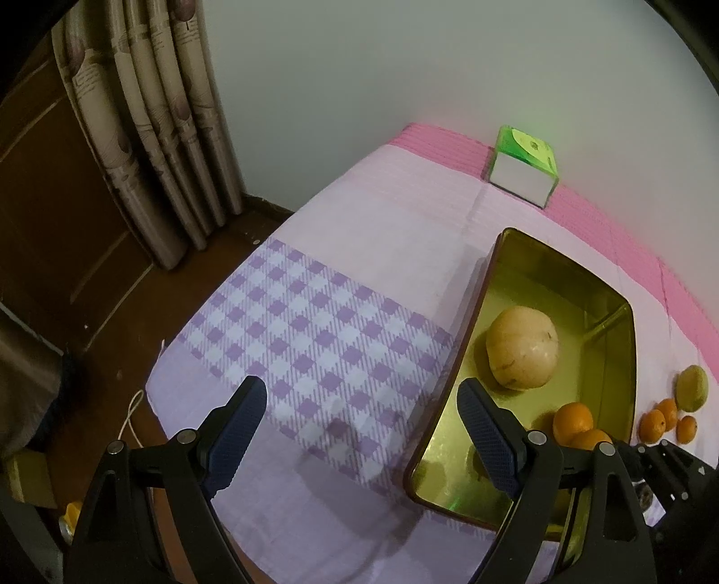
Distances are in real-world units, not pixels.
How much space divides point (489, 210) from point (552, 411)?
245 mm

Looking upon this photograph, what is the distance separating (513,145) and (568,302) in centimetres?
22.9

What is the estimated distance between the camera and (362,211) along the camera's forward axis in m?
0.296

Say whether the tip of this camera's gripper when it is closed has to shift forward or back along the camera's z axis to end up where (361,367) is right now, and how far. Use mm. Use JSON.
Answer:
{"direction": "forward", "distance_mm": 76}

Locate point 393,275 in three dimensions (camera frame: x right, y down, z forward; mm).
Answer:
(31, -25, 251)

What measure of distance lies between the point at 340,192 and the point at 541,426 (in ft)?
1.057

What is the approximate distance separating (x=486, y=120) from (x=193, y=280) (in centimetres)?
101.5

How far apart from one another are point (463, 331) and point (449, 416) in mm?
72

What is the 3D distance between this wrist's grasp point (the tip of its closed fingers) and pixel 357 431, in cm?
7.7

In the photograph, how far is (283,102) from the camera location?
556 millimetres

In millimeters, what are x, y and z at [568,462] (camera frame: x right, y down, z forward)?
(63, 49, 56)

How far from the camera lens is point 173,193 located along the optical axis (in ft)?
2.261

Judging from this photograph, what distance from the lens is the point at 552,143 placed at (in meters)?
0.329

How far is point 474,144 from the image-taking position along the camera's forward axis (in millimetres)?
406

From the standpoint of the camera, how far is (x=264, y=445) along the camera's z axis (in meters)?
0.174

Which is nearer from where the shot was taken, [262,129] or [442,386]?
[442,386]

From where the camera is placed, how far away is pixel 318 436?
17.9 centimetres

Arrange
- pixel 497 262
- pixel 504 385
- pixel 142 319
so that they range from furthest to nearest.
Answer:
pixel 142 319 → pixel 497 262 → pixel 504 385

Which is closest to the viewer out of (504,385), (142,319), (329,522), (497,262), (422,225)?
(329,522)

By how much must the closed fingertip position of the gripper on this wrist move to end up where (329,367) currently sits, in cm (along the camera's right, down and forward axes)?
(-2.3, 1.4, 7.6)

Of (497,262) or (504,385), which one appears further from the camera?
(497,262)

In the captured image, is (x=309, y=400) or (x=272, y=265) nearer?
(x=309, y=400)

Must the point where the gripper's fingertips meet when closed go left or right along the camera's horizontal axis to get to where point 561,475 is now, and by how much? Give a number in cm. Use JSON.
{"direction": "right", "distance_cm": 5.5}

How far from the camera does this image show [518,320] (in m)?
0.179

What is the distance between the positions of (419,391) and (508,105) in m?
0.467

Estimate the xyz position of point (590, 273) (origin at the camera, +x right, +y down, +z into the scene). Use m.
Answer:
(0.226, -0.029, 0.202)

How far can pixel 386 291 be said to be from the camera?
24.1cm
